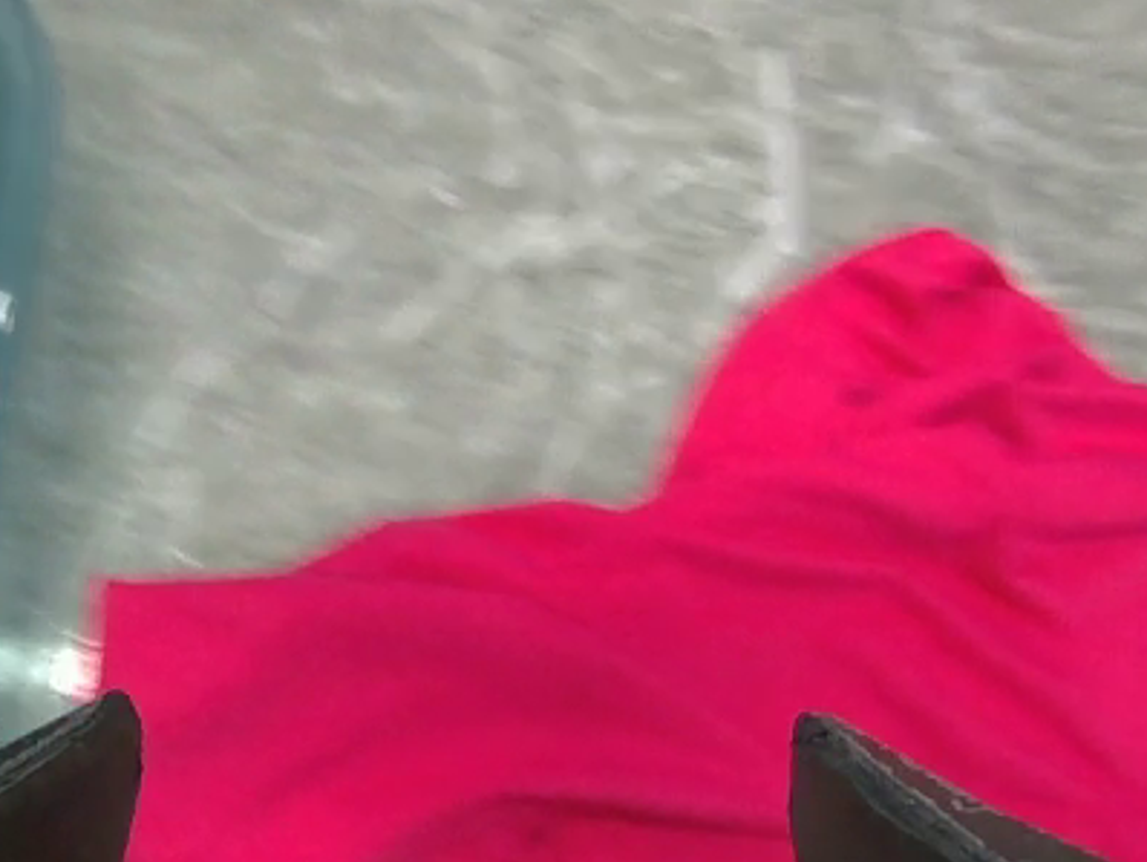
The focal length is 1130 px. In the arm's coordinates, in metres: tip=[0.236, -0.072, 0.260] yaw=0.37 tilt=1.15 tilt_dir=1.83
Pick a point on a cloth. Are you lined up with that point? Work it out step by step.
Cloth: at (1128, 606)
Spot straight below the gripper: (321, 829)
Gap right in the image ≈ 0.330 m
Gap up in the image ≈ 0.101 m
Image right, in the arm's axes = (cos(yaw), sin(yaw)) = (cos(0.37), sin(0.37)) = (0.932, 0.362)
Image up, in the arm's axes = (-sin(yaw), cos(yaw)) = (-0.362, 0.932)
Move = gap right · image right + gap up · image up = 0.330 · (0.932, 0.362) + 0.101 · (-0.362, 0.932) = (0.271, 0.214) m
Target = tip + move = (0.236, -0.072) + (0.271, 0.214) = (0.507, 0.142) m
Distance to move = √(0.271² + 0.214²) = 0.345 m
Lined up (within 0.02 m)? 0.345 ≥ 0.02, so no
